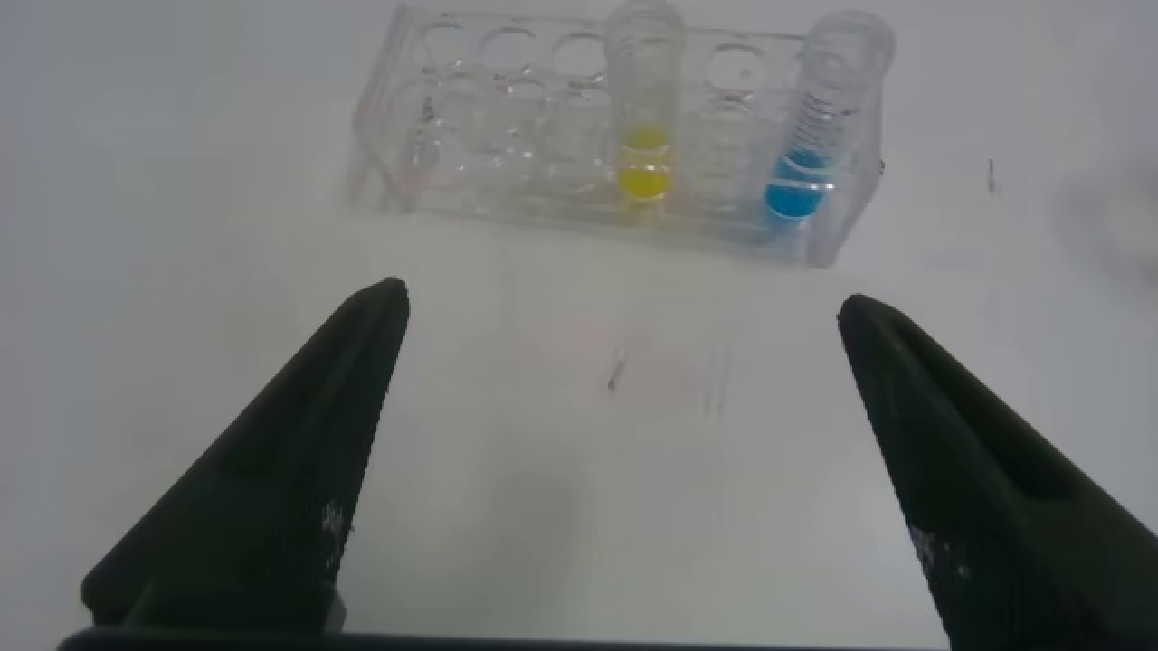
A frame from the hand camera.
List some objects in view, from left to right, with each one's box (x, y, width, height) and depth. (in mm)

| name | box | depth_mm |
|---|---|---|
| tube with yellow liquid | [604, 0, 82, 203] | 222 |
| tube with blue liquid | [765, 11, 131, 213] | 209 |

